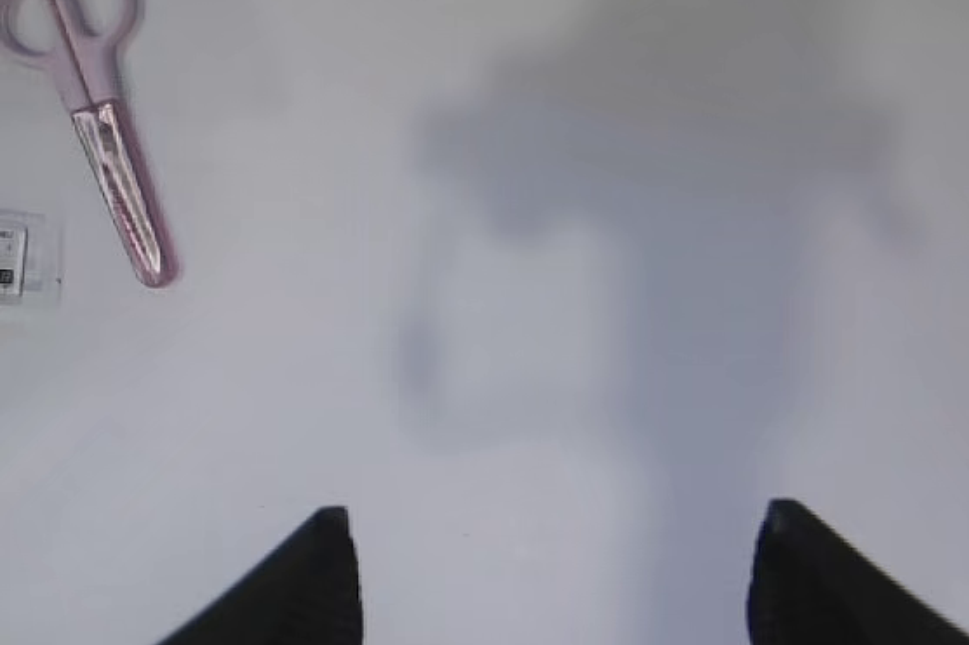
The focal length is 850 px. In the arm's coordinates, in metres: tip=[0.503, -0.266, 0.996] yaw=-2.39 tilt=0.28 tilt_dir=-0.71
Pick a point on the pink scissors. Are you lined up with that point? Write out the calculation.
Pink scissors: at (94, 129)
Going straight down, the gripper lands at: (558, 334)
Error right in the image: about -0.171 m
Error up in the image: about 0.075 m
Image right, in the arm's axes = (cos(yaw), sin(yaw)) = (cos(-2.39), sin(-2.39)) = (-0.731, -0.683)
Image up, in the arm's axes = (-sin(yaw), cos(yaw)) = (0.683, -0.731)
Move = error right * image right + error up * image up = -0.171 * (-0.731, -0.683) + 0.075 * (0.683, -0.731) = (0.176, 0.062) m
Goal = tip + move = (0.503, -0.266) + (0.176, 0.062) = (0.679, -0.204) m
Distance to move = sqrt(0.176^2 + 0.062^2) = 0.187 m
Lined up (within 0.02 m)? 0.187 >= 0.02, so no
